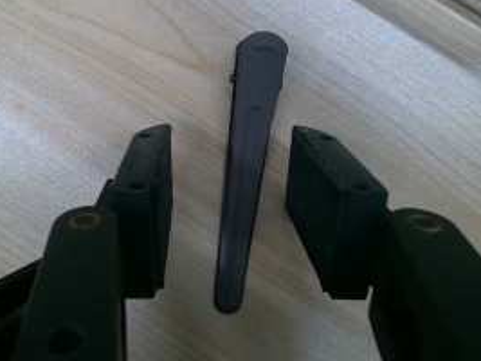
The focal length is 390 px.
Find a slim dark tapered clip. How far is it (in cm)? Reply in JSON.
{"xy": [262, 49], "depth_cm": 10.5}
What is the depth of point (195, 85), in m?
0.115
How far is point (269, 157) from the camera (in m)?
0.114
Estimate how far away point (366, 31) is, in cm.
11.2
